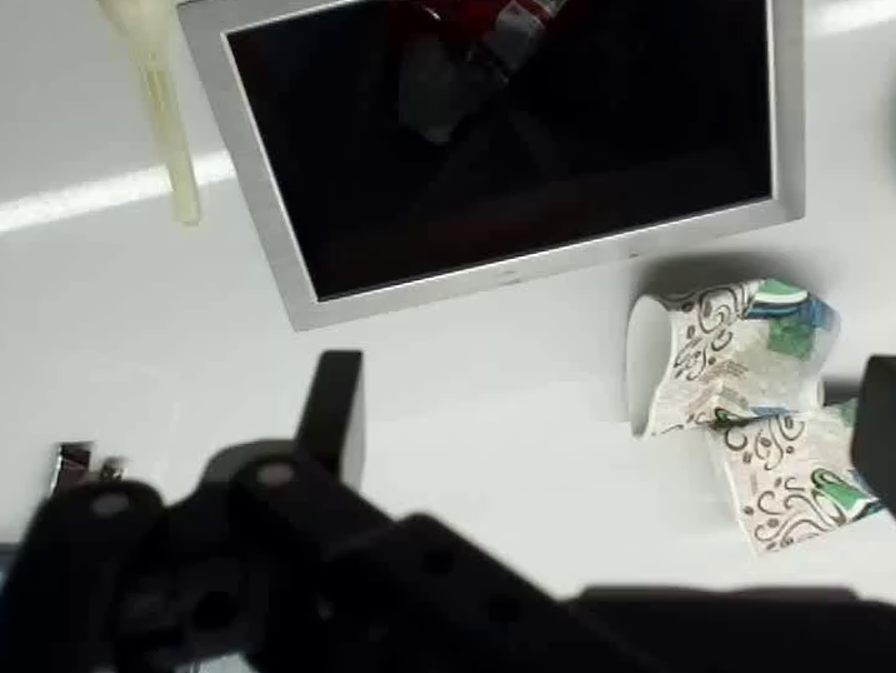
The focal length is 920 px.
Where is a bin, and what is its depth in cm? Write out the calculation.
Location: (785, 41)
Opposite edges: (238, 176), (803, 34)
Apparent size = √((803 − 238)² + (176 − 34)²) = 583 px
Real size ≈ 28.8 cm
Depth = focal length × real size / apparent size = 920 × 28.8 / 583 = 45.4 cm
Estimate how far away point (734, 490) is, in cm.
56.6
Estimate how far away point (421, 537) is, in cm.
9.5
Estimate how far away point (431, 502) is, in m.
0.600
